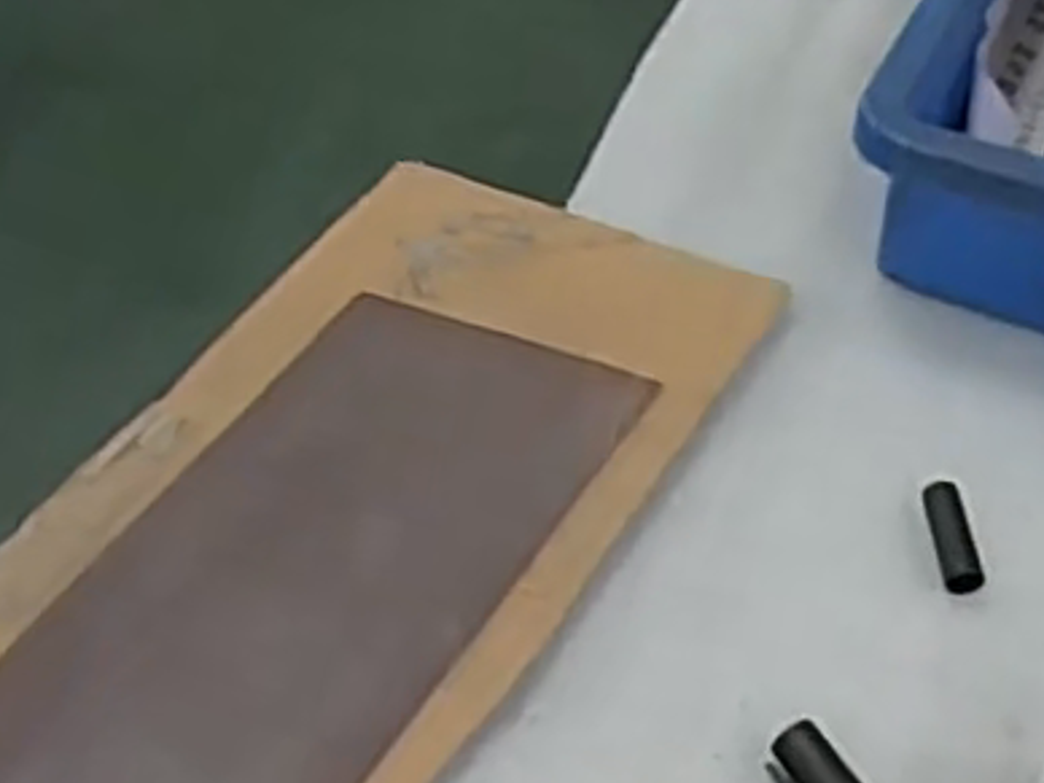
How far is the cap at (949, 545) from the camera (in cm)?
40.2
